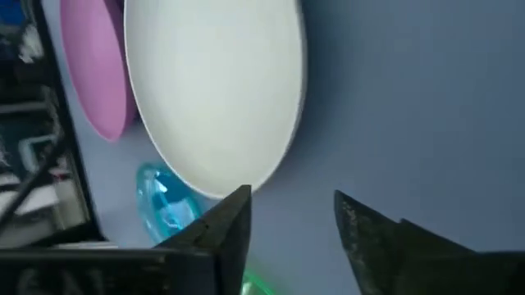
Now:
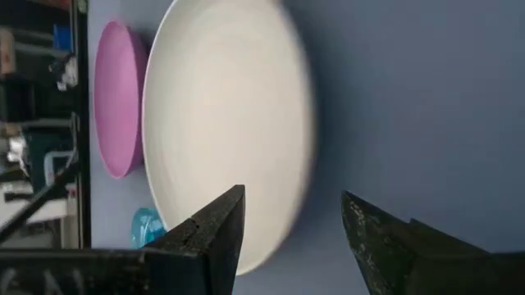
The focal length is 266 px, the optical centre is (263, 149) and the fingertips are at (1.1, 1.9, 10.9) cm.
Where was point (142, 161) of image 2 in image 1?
[138, 116]
